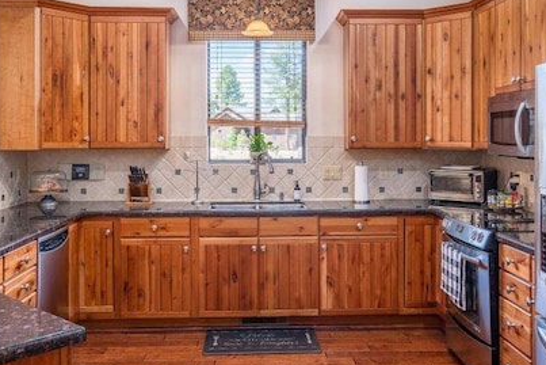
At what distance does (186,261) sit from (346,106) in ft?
5.75

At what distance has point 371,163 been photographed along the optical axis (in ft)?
14.7

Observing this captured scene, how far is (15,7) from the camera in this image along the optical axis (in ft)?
12.3

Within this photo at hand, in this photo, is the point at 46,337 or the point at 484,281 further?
the point at 484,281

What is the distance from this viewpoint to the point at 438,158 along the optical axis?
450cm

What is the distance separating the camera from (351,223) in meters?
3.93

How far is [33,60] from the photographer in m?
3.79

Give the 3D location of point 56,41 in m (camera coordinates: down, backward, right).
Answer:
(-1.07, -3.88, -1.64)

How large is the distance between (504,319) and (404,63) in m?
2.11

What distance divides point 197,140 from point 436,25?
217 centimetres

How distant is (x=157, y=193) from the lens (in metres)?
4.45

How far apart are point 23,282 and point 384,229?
2.44 m

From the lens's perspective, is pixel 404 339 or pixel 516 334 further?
pixel 404 339

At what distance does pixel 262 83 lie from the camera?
4474mm

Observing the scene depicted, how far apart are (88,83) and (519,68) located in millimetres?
3092

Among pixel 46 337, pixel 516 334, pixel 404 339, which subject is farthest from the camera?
pixel 404 339

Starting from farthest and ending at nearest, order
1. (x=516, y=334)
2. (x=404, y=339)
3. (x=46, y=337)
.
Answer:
(x=404, y=339) → (x=516, y=334) → (x=46, y=337)

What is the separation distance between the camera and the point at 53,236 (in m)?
3.31

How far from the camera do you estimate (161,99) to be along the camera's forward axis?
4071mm

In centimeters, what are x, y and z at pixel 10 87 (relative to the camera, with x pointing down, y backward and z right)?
(-70, -381, -194)

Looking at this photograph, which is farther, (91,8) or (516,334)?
(91,8)

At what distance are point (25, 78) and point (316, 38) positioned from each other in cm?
233

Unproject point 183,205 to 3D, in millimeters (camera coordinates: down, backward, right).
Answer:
(180, -4191, -715)
